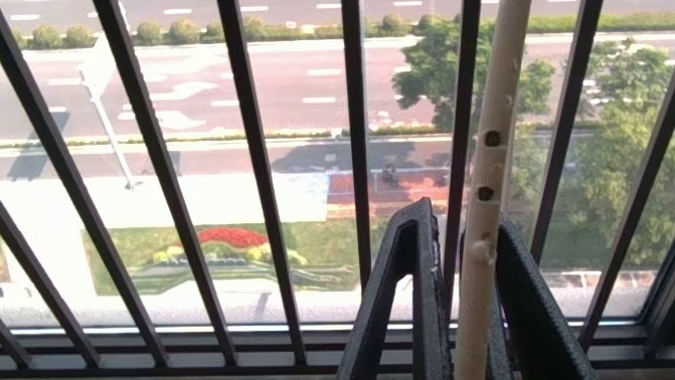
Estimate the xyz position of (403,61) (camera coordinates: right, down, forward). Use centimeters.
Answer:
(7.7, -14.6, 77.2)

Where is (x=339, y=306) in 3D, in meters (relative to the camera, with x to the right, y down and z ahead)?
(0.004, 0.200, 1.138)

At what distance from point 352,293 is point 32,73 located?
56.7 cm

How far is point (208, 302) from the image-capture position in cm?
107.5

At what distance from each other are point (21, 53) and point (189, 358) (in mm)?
628

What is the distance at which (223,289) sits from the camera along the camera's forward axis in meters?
1.112

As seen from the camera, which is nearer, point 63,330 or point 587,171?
point 587,171

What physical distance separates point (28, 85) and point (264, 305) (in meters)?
0.522

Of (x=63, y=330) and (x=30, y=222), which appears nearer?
(x=30, y=222)

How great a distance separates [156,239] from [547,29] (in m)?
0.635

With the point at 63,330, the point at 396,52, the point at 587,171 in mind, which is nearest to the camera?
the point at 396,52

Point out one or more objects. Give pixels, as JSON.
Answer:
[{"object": "thin cream hanger", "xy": [484, 179]}]

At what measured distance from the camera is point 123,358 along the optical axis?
4.002ft

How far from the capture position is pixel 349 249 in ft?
3.361

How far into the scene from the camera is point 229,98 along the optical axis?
32.39 inches

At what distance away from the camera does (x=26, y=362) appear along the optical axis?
121.4 centimetres

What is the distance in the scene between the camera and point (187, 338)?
48.55 inches

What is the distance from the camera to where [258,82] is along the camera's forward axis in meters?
0.806
